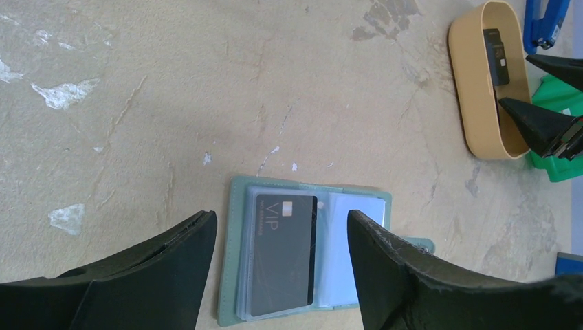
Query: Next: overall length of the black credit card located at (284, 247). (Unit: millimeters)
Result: 85mm
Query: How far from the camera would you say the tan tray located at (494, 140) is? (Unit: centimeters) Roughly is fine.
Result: 34cm
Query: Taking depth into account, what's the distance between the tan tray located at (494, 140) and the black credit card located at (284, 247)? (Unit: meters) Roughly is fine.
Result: 0.28m
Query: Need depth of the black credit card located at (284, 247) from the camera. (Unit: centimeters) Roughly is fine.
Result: 22cm
